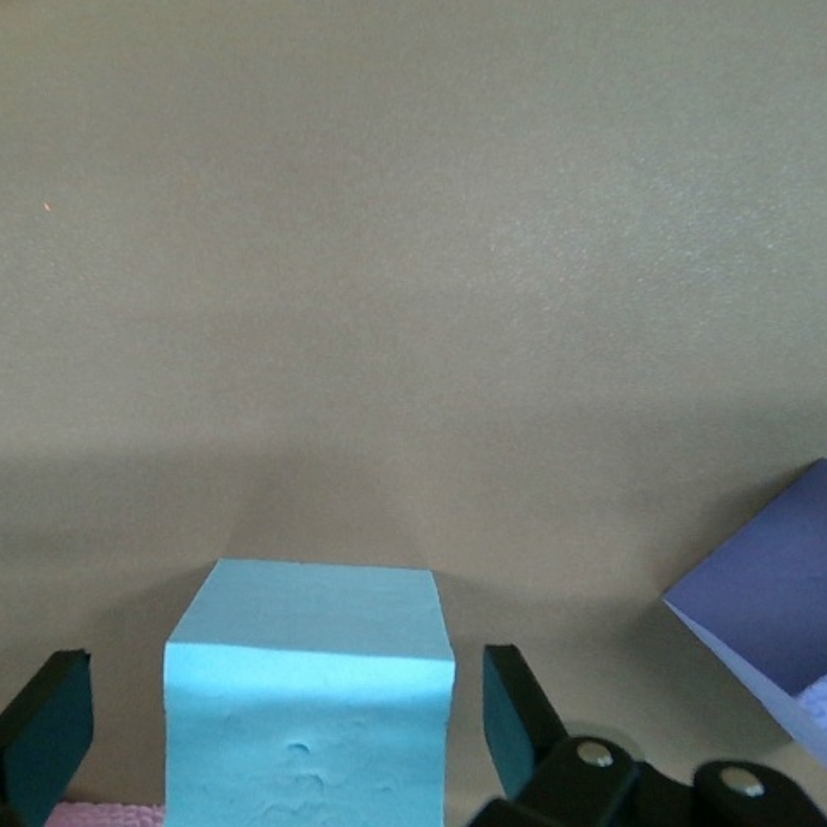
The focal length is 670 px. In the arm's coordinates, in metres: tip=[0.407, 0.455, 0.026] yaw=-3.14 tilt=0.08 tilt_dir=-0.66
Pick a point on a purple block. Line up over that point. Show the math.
Purple block: at (781, 602)
Going straight down, the gripper lands at: (287, 659)
Offset right in the picture ~ 0.117 m
Offset up in the picture ~ 0.015 m
Picture right, in the arm's axes = (cos(yaw), sin(yaw)) = (cos(-3.14), sin(-3.14)) = (-1.000, -0.002)
Picture up, in the arm's axes = (-sin(yaw), cos(yaw)) = (0.002, -1.000)
Move = offset right * picture right + offset up * picture up = 0.117 * (-1.000, -0.002) + 0.015 * (0.002, -1.000) = (-0.117, -0.015) m
New position = tip + move = (0.407, 0.455) + (-0.117, -0.015) = (0.290, 0.440) m
Length of the move = sqrt((-0.117)**2 + (-0.015)**2) = 0.118 m
Lined up before moving (within 0.02 m)? 0.118 >= 0.02, so no
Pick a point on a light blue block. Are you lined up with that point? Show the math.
Light blue block: at (310, 672)
Going straight down, the gripper lands at: (287, 659)
Offset right in the picture ~ 0.009 m
Offset up in the picture ~ 0.010 m
Picture right, in the arm's axes = (cos(yaw), sin(yaw)) = (cos(-3.14), sin(-3.14)) = (-1.000, -0.002)
Picture up, in the arm's axes = (-sin(yaw), cos(yaw)) = (0.002, -1.000)
Move = offset right * picture right + offset up * picture up = 0.009 * (-1.000, -0.002) + 0.010 * (0.002, -1.000) = (-0.009, -0.010) m
New position = tip + move = (0.407, 0.455) + (-0.009, -0.010) = (0.398, 0.445) m
Length of the move = sqrt((-0.009)**2 + (-0.010)**2) = 0.013 m
Lined up (within 0.02 m)? 0.013 < 0.02, so yes
